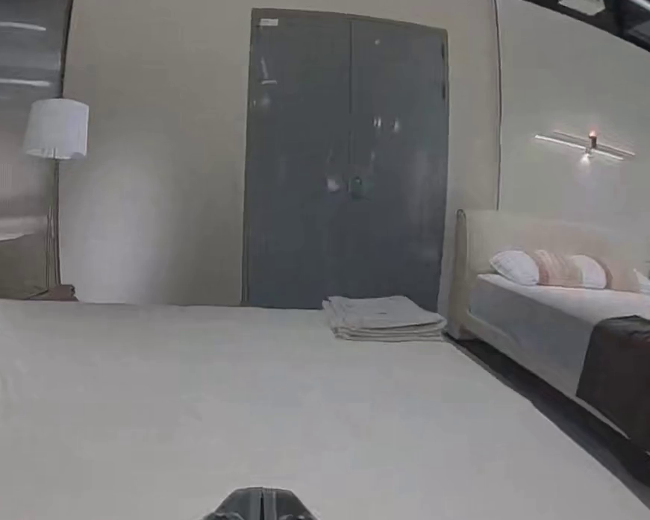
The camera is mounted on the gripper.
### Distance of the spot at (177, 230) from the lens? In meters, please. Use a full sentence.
Judging by eye, the spot at (177, 230) is 2.81 meters from the camera.

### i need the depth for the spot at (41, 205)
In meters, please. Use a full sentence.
The camera sees the spot at (41, 205) at a depth of 2.38 meters.

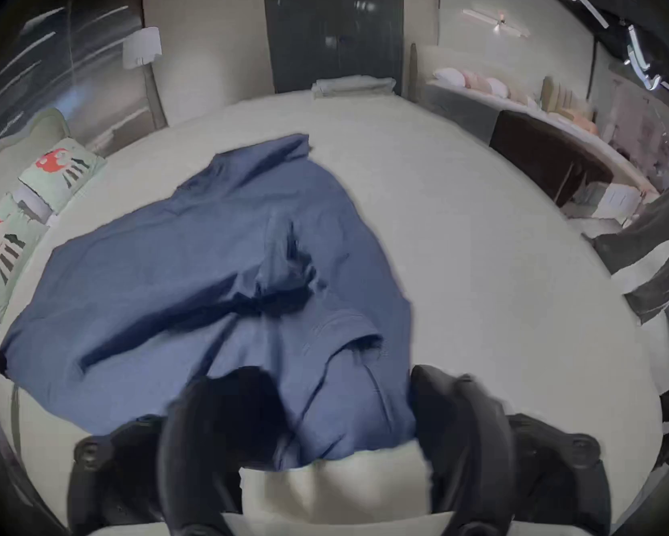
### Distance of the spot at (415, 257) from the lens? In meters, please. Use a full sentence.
Judging by eye, the spot at (415, 257) is 0.17 meters from the camera.

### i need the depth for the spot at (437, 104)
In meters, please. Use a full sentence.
The camera sees the spot at (437, 104) at a depth of 1.68 meters.

